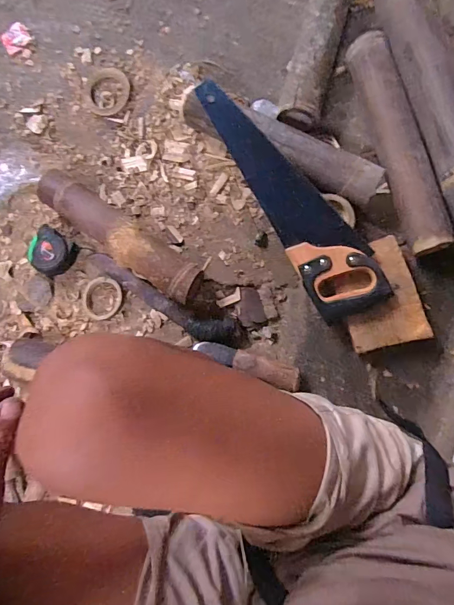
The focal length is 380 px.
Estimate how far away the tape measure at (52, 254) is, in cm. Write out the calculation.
Opposite edges: (47, 225), (47, 277)
Physical span ≈ 9.7 cm
Span in pixels = 277 − 225 = 52 px
Depth = focal length × physical span ÷ span in pixels = 380 × 9.7 ÷ 52 = 70.9 cm
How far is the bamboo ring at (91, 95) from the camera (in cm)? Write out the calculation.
Opposite edges: (107, 67), (107, 117)
Physical span ≈ 9.7 cm
Span in pixels = 117 − 67 = 50 px
Depth = focal length × physical span ÷ span in pixels = 380 × 9.7 ÷ 50 = 73.7 cm
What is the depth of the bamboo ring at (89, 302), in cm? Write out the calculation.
Opposite edges: (101, 276), (101, 321)
Physical span ≈ 8.4 cm
Span in pixels = 321 − 276 = 45 px
Depth = focal length × physical span ÷ span in pixels = 380 × 8.4 ÷ 45 = 70.9 cm
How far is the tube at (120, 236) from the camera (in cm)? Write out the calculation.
Opposite edges: (38, 180), (195, 291)
Physical span ≈ 34.4 cm
Span in pixels = √((195 − 38)² + (291 − 180)²) = 192 px
Depth = focal length × physical span ÷ span in pixels = 380 × 34.4 ÷ 192 = 68.1 cm
